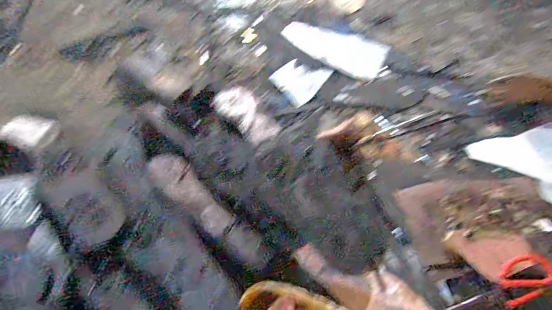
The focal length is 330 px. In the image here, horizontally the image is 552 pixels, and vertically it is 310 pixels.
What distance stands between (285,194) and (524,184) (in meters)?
0.464

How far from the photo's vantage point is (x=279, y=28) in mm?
908

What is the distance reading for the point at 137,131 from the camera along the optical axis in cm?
66.6

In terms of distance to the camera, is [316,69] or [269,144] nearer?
[269,144]

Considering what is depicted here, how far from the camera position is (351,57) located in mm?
848

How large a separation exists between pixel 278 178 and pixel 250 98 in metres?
0.250

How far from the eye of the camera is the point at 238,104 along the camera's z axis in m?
0.742

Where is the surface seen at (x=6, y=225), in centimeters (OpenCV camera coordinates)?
(-40.1, 10.5, 49.8)

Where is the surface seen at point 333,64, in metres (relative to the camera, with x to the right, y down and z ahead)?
(0.150, -0.236, 0.851)

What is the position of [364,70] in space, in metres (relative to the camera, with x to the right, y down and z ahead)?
(0.225, -0.217, 0.836)

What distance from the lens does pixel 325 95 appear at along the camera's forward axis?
0.787 meters

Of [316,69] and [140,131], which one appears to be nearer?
[140,131]

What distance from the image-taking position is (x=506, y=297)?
500 millimetres

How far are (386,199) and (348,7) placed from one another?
0.669 meters

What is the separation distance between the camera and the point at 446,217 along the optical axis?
58.1 centimetres

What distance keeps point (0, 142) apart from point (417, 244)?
78.2 cm

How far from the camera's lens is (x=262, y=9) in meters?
0.957

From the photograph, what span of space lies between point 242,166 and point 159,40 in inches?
19.91

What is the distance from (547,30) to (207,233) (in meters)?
1.008

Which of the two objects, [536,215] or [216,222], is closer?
[216,222]

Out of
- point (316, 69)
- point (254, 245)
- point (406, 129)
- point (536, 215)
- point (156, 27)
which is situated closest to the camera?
point (254, 245)

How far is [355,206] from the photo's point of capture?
579 mm

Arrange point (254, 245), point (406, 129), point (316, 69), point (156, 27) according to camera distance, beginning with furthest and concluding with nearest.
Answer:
point (156, 27), point (316, 69), point (406, 129), point (254, 245)
